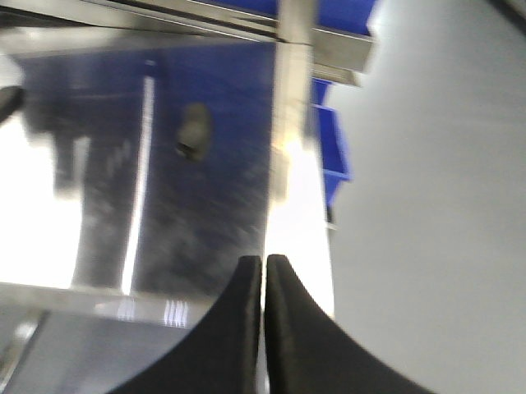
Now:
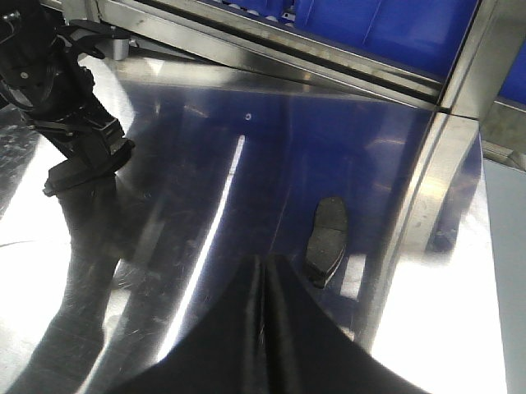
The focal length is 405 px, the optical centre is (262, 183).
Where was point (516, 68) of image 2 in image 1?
[328, 2]
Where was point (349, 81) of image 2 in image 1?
[208, 27]
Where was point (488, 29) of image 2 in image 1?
out of view
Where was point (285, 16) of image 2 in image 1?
out of view
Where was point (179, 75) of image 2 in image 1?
[60, 38]
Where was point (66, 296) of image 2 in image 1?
out of view
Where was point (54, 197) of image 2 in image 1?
out of view
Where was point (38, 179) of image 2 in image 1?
out of view
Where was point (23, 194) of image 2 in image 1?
out of view
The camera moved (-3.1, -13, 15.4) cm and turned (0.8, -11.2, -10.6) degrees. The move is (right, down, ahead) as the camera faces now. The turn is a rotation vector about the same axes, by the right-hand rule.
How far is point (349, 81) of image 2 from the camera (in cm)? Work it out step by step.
Same point in image 1: (208, 27)
Lens distortion: small
With the camera's turn undone = (208, 27) rotated by (-0.8, 11.2, 10.6) degrees = (316, 34)
Parallax in y = 34 - 81 = -47 px
Pixels from centre = 34 - 183 = -149 px
Depth = (focal length * move down - pixels from centre * move ahead) / parallax = (405 * (-13) - (-149) * 15.4) / (-47) = (-5265 - (-2294.6)) / (-47) = -2970.4 / (-47) = 63.2 cm
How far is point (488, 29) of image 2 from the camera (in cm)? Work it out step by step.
Same point in image 1: out of view, so can't triangulate
Estimated depth: about 51.3 cm
